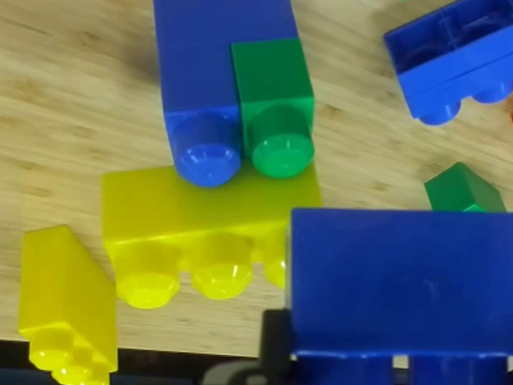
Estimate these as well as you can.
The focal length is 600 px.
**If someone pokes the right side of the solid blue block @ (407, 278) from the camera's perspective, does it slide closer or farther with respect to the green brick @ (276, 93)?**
Closer

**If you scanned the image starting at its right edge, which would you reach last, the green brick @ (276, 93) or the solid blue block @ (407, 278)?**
The green brick

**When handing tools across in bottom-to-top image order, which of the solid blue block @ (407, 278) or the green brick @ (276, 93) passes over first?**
The solid blue block

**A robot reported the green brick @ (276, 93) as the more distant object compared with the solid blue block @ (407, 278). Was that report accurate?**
Yes

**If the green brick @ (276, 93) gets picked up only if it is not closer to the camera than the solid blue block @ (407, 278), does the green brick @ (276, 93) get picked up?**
Yes

